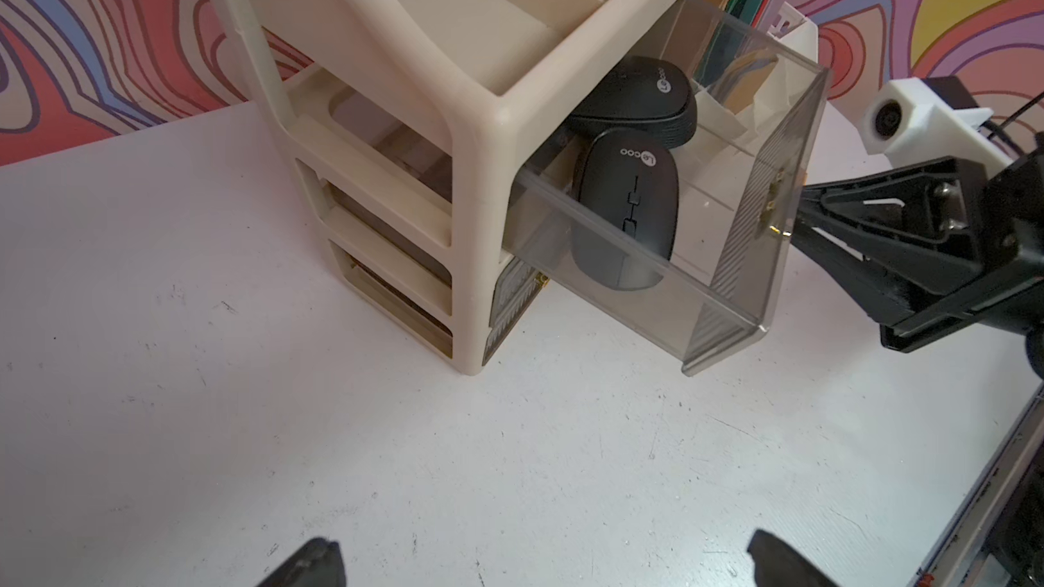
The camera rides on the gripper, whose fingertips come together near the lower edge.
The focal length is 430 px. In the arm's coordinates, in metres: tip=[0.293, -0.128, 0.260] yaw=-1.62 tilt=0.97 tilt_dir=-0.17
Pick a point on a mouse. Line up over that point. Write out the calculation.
Mouse: pixel (626, 183)
Spot straight below the gripper: (480, 566)
Offset right in the image ~ 0.056 m
Offset up in the image ~ 0.168 m
Image right, in the arm's axes = (cos(yaw), sin(yaw)) = (cos(-1.62), sin(-1.62)) = (-0.049, -0.999)
Image up, in the arm's axes = (-sin(yaw), cos(yaw)) = (0.999, -0.049)
Move = offset right * image right + offset up * image up = 0.056 * (-0.049, -0.999) + 0.168 * (0.999, -0.049) = (0.165, -0.064) m
Target = tip + move = (0.293, -0.128) + (0.165, -0.064) = (0.458, -0.192) m
Distance to move = sqrt(0.165**2 + (-0.064)**2) = 0.177 m
Lined up before moving (within 0.02 m)? 0.177 >= 0.02, so no
